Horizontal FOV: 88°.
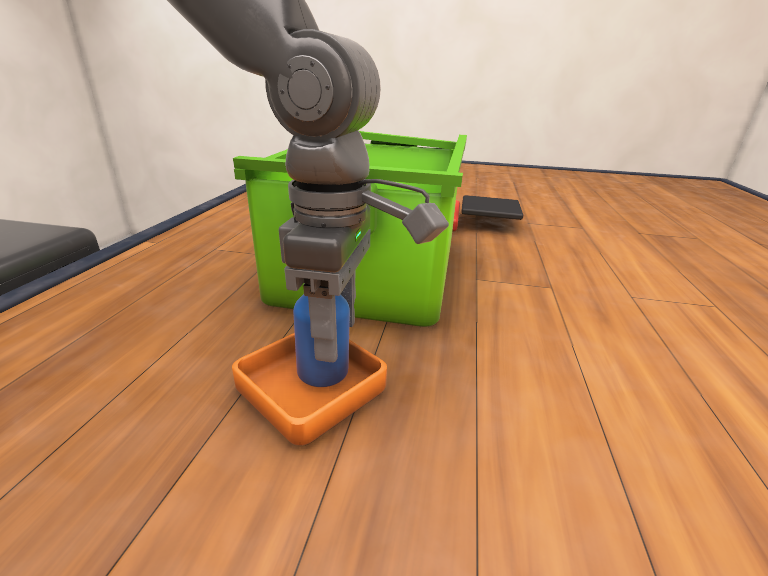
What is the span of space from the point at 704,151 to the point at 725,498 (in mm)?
2302

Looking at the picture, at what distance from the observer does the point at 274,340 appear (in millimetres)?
500

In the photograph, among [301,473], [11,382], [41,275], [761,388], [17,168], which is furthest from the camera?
[17,168]

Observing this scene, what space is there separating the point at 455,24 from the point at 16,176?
7.951 ft

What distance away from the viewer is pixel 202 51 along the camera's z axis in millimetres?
2264

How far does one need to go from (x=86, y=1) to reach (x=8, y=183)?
1120 mm

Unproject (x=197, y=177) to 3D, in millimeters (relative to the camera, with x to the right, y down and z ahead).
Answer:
(-1222, -724, 2628)

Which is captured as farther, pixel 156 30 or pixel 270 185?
pixel 156 30

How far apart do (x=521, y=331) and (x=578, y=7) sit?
6.606 feet

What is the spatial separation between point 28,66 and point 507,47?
250.5 centimetres

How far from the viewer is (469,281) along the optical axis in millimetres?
663

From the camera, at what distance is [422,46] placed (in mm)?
2041

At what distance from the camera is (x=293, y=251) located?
0.32 metres

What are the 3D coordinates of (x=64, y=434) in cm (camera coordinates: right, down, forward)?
(-29.0, 13.3, 36.3)

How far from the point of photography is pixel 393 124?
88.13 inches

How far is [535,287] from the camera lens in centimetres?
65.1

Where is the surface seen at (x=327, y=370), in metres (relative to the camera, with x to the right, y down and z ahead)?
(-0.057, 0.084, 0.407)

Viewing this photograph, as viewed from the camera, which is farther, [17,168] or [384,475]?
[17,168]

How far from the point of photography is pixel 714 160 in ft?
6.61

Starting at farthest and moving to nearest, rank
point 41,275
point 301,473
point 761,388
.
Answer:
point 41,275
point 761,388
point 301,473

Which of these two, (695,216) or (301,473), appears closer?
(301,473)

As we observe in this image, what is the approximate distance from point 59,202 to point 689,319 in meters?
3.04

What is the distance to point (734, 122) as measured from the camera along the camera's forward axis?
1.93 meters
